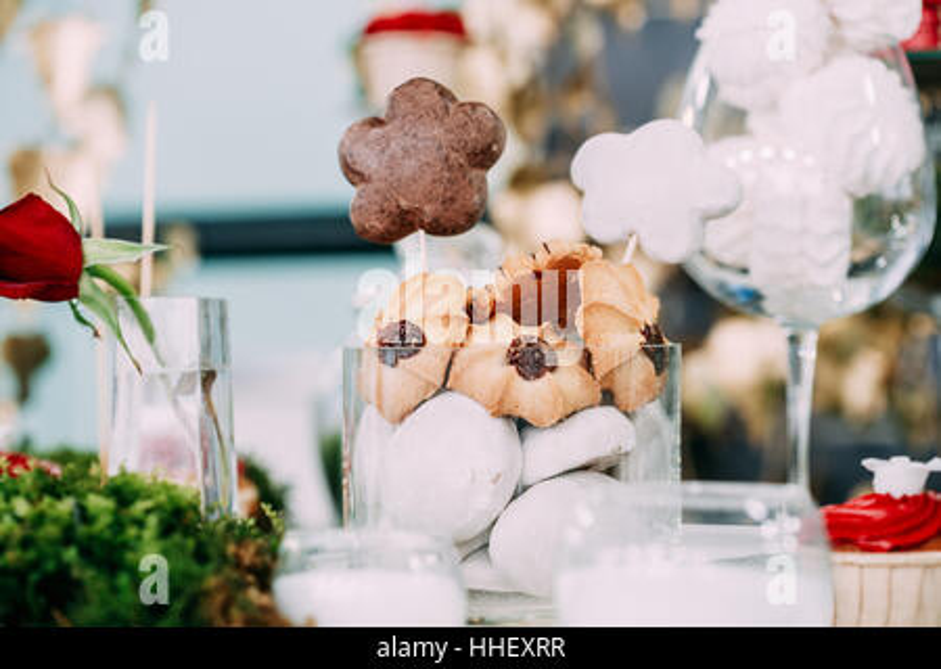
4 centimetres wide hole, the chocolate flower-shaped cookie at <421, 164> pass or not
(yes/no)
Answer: No.
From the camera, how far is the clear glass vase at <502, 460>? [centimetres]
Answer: Roughly 64.1 centimetres.
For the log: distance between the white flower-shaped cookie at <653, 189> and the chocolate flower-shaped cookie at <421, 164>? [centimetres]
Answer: Roughly 8.5 centimetres.
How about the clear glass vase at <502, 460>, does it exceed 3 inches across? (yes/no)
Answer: Yes.
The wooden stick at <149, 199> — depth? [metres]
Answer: Roughly 0.685 metres.
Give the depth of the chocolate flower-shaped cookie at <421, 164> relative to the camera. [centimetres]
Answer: Roughly 68.8 centimetres.
